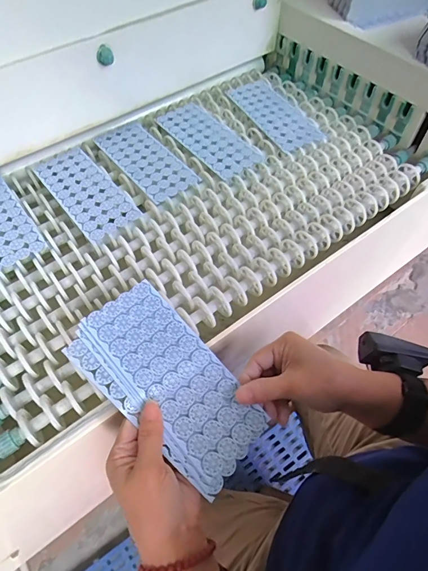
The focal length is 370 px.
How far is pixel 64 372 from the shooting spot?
0.39 metres

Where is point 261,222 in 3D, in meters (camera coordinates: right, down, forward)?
(0.065, -0.086, 0.497)

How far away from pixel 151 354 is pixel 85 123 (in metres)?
0.41

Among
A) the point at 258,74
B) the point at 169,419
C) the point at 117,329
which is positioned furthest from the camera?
the point at 258,74

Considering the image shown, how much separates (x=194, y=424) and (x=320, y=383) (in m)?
0.12

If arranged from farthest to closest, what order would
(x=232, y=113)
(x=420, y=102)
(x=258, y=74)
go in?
(x=258, y=74)
(x=232, y=113)
(x=420, y=102)

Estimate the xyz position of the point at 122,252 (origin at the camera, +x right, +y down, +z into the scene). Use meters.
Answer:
(-0.120, -0.043, 0.480)

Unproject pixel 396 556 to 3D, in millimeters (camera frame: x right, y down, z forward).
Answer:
(116, 172, 232)

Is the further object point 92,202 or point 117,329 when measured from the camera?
point 92,202

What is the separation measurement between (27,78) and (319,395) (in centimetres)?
52.1

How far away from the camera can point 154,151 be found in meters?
0.57

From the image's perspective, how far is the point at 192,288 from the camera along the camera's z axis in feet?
1.47

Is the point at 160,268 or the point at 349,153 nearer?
the point at 160,268

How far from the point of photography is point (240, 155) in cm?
55.9

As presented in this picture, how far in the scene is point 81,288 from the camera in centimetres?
45.1

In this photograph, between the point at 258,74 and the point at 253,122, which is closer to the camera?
the point at 253,122

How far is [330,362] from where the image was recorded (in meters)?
0.34

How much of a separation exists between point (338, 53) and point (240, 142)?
0.24 meters

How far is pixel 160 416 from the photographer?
32.0cm

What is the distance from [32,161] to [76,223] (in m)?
0.18

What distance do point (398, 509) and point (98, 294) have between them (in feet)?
1.19

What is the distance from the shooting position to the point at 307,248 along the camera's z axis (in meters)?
0.48

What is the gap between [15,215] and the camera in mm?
495
